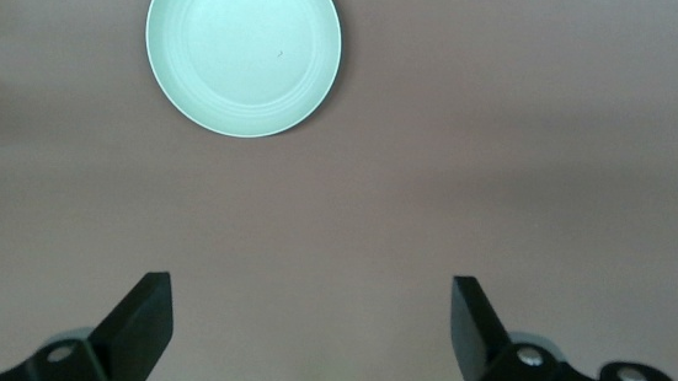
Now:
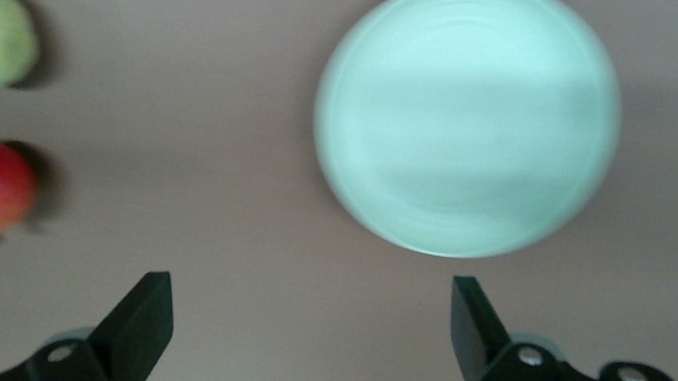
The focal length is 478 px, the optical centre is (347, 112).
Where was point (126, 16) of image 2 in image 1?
out of view
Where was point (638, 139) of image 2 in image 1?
[371, 50]
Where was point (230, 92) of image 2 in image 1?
[90, 34]
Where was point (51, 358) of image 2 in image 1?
on the gripper
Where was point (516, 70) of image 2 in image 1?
[278, 5]
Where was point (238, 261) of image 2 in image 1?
[108, 156]
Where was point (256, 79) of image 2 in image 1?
[107, 23]
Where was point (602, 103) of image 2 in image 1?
[333, 23]
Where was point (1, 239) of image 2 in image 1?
out of view
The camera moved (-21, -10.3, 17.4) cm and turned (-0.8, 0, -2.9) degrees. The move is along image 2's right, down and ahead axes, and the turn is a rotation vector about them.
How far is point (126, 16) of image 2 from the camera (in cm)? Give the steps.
Match in image 1: out of view, so can't triangulate
Estimated depth: about 39.2 cm
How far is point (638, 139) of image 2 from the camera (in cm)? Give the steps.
Match in image 1: (371, 50)
Lens distortion: small
With the camera's turn undone = (371, 50) rotated by (0.8, 0, 2.9) degrees = (374, 45)
Disparity in x = 374 - 638 = -264 px
Pixels from centre = 374 - 347 = 27 px
Depth = (focal length * move right - pixels from centre * move ahead) / disparity = (478 * (-21) - 27 * 17.4) / (-264) = (-10038 - 469.8) / (-264) = -10507.8 / (-264) = 39.8 cm
